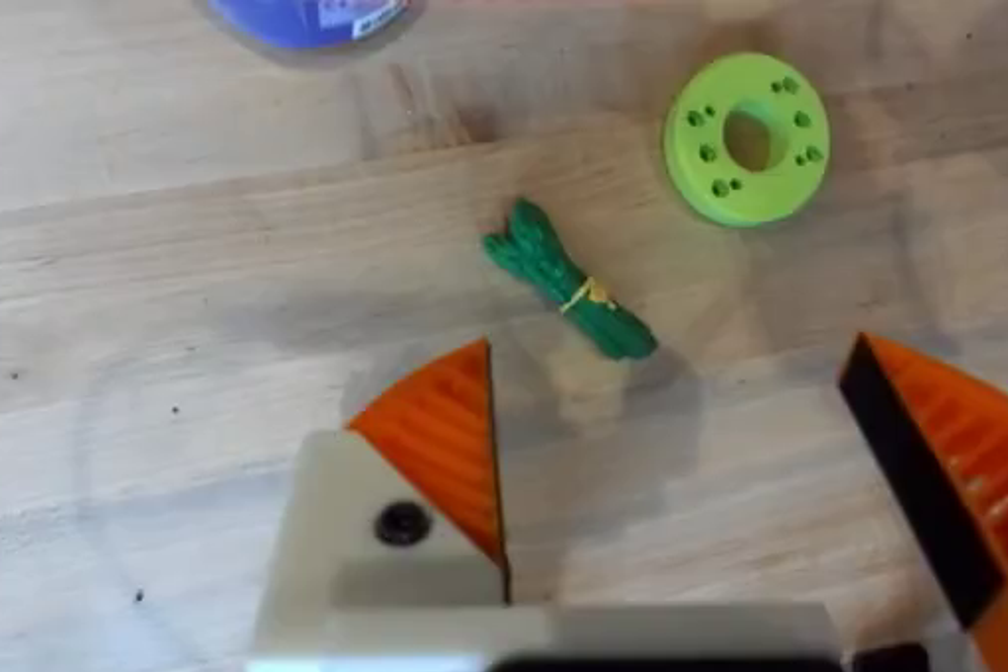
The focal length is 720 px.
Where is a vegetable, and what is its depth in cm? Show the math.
Pixel: (568, 291)
Endpoints: (504, 222), (641, 359)
Span in pixels = √((641 - 504)² + (359 - 222)²) = 194 px
Physical span ≈ 10.1 cm
Depth = focal length × physical span / span in pixels = 720 × 10.1 / 194 = 37.5 cm
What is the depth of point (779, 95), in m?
0.39
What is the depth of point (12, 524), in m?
0.34
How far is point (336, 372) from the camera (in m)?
0.37
